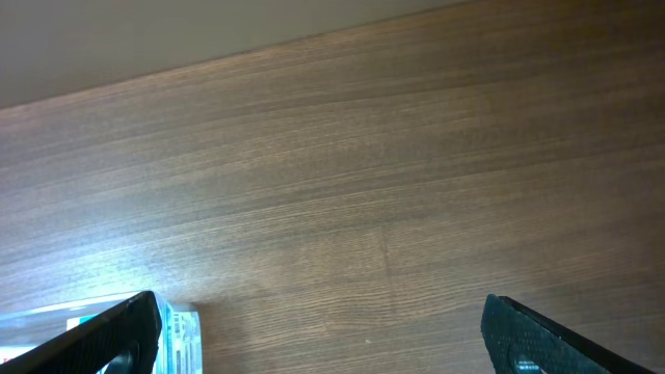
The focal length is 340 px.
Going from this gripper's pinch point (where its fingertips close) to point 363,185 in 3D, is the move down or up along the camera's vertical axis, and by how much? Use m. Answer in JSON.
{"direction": "up", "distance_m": 0.035}

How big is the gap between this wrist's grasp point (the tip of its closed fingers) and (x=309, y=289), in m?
0.281

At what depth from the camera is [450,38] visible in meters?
0.461

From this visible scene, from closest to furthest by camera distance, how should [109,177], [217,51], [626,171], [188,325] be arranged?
[188,325]
[626,171]
[109,177]
[217,51]

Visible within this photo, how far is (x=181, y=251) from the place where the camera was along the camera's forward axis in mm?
389

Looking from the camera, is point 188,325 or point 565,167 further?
point 565,167

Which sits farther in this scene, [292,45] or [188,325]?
[292,45]

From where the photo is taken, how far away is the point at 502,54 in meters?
0.446

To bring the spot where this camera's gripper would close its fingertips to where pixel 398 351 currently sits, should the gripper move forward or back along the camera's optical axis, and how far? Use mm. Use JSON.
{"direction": "forward", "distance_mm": 243}

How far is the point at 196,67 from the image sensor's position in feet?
1.561

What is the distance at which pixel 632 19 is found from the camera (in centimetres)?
45.1

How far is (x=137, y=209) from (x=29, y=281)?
144mm

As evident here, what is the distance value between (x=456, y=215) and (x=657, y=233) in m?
0.208

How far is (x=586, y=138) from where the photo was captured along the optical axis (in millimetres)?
398

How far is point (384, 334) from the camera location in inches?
13.53

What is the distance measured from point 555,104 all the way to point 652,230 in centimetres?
17.2

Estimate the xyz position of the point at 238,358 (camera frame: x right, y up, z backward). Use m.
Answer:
(-0.094, -0.179, -0.346)

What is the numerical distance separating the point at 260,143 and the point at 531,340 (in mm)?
388

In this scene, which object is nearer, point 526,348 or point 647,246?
point 526,348

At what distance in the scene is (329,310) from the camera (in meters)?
0.355

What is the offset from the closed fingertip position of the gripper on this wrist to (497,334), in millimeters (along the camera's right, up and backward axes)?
(44, -4, 7)

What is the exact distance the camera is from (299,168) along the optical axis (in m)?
0.413

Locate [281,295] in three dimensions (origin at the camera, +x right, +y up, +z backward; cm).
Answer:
(-5.2, -11.9, -36.4)

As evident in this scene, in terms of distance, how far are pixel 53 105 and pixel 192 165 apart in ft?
0.791

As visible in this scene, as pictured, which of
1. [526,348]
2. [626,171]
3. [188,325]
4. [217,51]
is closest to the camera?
[526,348]

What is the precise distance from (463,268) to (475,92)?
22.3cm

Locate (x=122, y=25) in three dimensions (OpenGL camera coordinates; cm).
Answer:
(-24.4, 18.9, -39.2)
